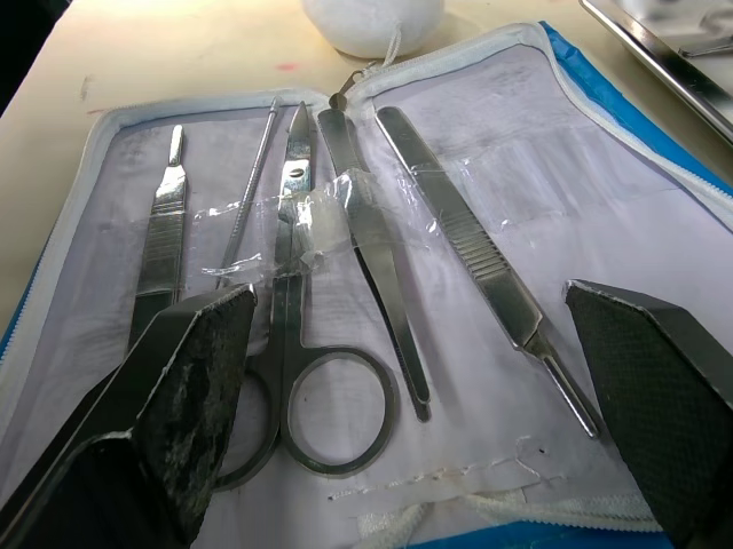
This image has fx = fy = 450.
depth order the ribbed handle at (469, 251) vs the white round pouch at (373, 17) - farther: white round pouch
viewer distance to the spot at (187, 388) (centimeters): 6
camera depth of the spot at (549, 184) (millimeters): 117
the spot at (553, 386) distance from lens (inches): 3
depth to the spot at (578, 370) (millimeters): 88
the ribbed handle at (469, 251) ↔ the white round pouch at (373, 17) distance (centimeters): 10
